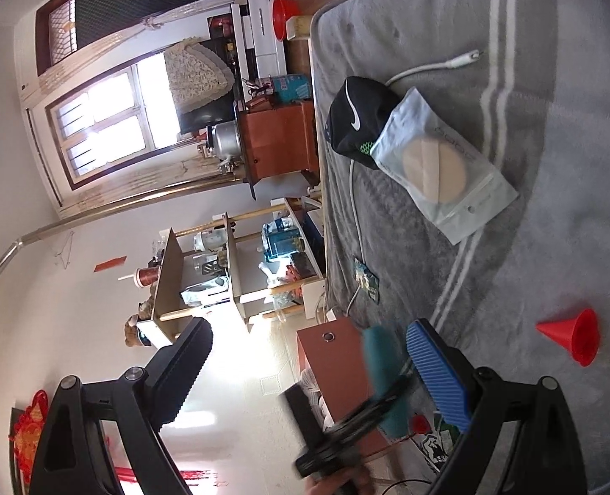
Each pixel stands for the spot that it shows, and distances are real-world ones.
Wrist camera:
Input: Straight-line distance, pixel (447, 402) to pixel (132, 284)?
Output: I get 149.4 centimetres.
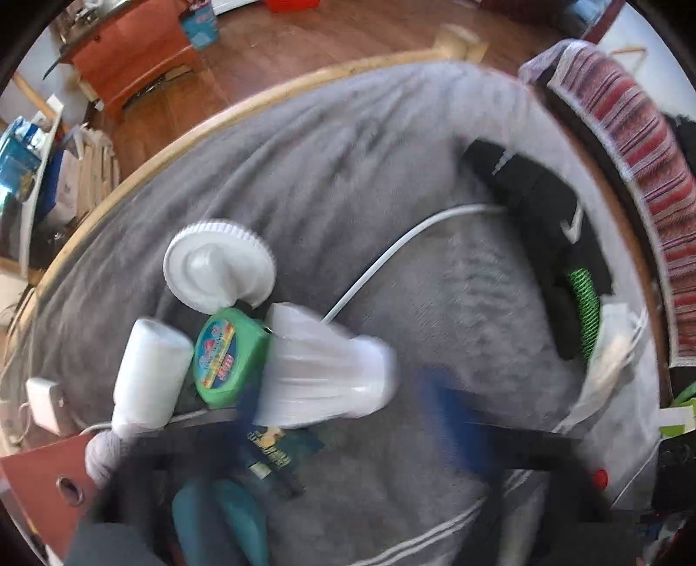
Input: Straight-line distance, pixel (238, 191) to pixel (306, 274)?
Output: I get 8.3 centimetres.
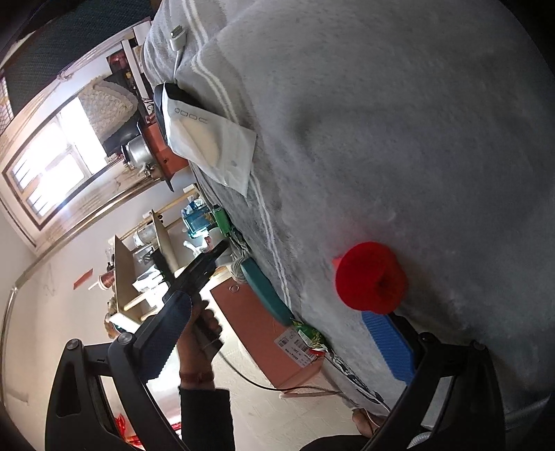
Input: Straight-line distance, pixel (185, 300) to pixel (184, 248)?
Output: I get 106.7 centimetres.
